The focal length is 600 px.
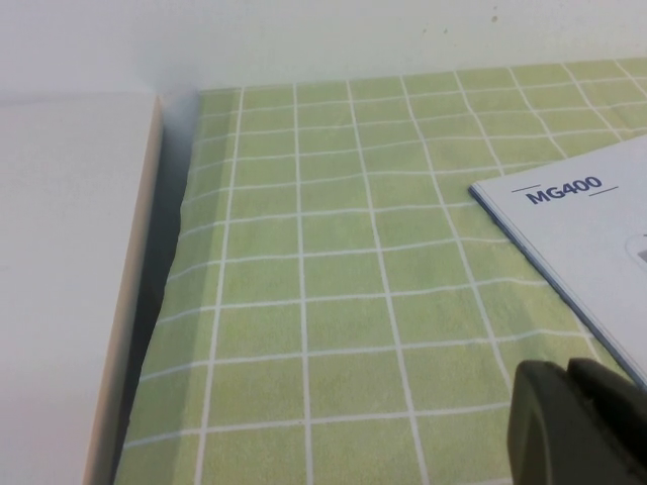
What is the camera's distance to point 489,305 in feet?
1.124

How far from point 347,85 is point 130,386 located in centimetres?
35.7

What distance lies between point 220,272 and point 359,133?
0.639ft

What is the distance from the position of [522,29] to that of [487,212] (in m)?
0.257

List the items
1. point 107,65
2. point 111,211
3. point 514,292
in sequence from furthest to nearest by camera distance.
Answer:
point 107,65 > point 111,211 > point 514,292

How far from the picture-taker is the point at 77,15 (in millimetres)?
548

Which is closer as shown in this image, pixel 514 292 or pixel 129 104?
pixel 514 292

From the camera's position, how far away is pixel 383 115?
1.755 ft

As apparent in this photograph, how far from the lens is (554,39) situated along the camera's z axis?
58.6 centimetres

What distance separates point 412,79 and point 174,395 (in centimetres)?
39.9

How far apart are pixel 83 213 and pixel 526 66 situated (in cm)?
42.8

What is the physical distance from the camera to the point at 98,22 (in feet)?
1.813

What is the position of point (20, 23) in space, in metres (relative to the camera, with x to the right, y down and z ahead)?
(-0.274, -0.200, 0.550)

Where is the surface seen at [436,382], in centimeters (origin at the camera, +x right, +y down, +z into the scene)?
(5.6, 6.9, 30.4)

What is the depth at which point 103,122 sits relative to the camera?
0.556 metres

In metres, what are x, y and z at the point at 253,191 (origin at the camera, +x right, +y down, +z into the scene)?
(-0.054, -0.040, 0.454)

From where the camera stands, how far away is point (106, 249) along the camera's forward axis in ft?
1.344

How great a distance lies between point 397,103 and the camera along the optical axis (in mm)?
552

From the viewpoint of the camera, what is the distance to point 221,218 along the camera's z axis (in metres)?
0.430

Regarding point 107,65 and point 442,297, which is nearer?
point 442,297

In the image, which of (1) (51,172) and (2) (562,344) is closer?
(2) (562,344)

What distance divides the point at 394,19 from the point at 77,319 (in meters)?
0.389

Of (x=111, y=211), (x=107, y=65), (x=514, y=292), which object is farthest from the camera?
(x=107, y=65)
